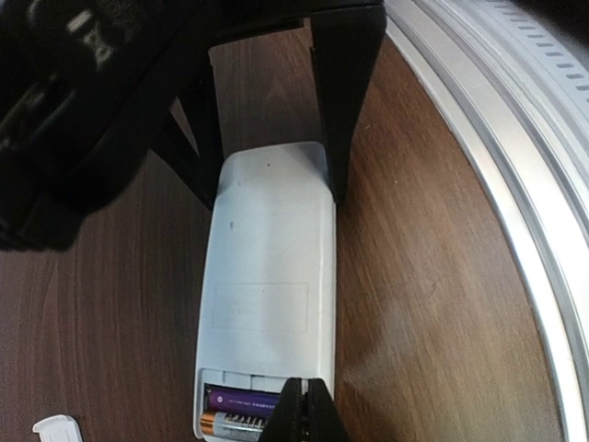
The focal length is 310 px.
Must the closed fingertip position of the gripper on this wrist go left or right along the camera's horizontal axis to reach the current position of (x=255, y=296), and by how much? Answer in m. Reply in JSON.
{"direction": "left", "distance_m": 0.019}

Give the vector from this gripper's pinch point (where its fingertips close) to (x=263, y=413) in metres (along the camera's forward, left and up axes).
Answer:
(0.005, 0.015, -0.013)

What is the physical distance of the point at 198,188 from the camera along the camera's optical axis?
0.13m

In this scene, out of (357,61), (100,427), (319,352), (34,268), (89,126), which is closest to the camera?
(89,126)

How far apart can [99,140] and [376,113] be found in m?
0.15

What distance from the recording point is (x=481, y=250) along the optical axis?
0.12 metres

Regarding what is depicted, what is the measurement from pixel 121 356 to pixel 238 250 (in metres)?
0.09

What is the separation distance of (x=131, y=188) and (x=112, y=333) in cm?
9.3

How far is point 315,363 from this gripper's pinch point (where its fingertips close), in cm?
1.1

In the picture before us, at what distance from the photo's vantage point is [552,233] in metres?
0.11

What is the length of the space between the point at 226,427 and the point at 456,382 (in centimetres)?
8.8

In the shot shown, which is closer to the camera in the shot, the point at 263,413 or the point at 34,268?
the point at 263,413

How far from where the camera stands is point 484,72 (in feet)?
0.49

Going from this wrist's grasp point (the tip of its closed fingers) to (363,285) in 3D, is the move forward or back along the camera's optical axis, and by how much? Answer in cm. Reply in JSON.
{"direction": "forward", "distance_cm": 3.0}

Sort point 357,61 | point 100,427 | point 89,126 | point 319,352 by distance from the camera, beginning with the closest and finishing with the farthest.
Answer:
point 89,126 < point 357,61 < point 319,352 < point 100,427

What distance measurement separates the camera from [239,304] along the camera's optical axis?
11.4 centimetres

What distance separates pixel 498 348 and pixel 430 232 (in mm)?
57

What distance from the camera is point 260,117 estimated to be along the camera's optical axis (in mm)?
175

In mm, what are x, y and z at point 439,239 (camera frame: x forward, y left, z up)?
(122, -58, -4)

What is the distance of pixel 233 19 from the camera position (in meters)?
0.07

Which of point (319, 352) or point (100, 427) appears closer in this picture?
point (319, 352)

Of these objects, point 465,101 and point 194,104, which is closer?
point 194,104

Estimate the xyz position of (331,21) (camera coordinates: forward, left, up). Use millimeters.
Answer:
(70, -8, 56)

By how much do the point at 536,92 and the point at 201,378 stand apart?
228 mm

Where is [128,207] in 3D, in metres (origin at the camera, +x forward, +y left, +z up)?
(0.175, 0.110, 0.014)

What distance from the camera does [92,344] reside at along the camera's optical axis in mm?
143

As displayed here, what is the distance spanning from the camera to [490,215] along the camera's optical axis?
12.0 centimetres
